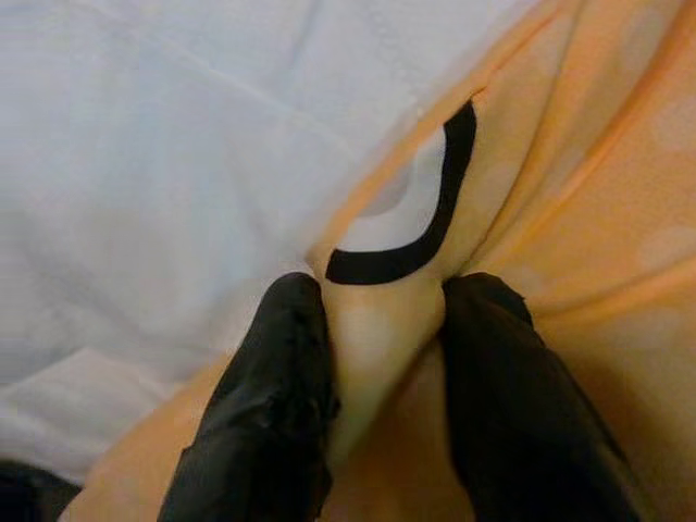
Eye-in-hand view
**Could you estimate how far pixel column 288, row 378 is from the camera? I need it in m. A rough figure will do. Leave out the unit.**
0.06

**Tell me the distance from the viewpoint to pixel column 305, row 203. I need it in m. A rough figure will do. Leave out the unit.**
0.10

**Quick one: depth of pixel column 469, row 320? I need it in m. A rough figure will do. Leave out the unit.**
0.07

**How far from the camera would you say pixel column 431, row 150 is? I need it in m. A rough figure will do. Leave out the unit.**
0.08

